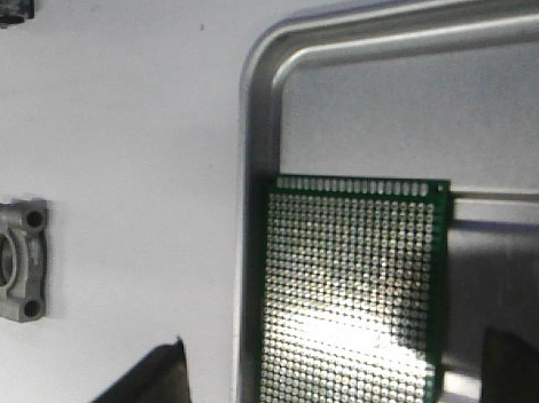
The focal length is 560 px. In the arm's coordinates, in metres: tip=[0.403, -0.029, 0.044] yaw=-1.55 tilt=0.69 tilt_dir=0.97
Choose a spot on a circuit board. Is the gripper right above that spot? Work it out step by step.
Circuit board: at (356, 261)
Where the gripper would land: (415, 349)
Gap right in the picture ≈ -0.017 m
Gap up in the picture ≈ 0.022 m
Picture right, in the arm's axes = (cos(yaw), sin(yaw)) = (cos(-1.55), sin(-1.55)) = (0.021, -1.000)
Picture up, in the arm's axes = (-sin(yaw), cos(yaw)) = (1.000, 0.021)
Move = gap right * picture right + gap up * picture up = -0.017 * (0.021, -1.000) + 0.022 * (1.000, 0.021) = (0.022, 0.017) m
Goal = tip + move = (0.403, -0.029) + (0.022, 0.017) = (0.425, -0.012) m
Distance to move = sqrt(0.022^2 + 0.017^2) = 0.028 m
Lined up (within 0.02 m)? 0.028 >= 0.02, so no
